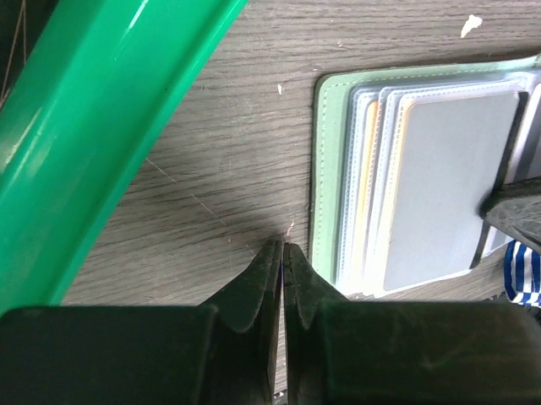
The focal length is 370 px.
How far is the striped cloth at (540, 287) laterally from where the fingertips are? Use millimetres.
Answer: Right 168 mm.
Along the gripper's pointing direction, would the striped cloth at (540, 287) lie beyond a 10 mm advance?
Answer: Yes.
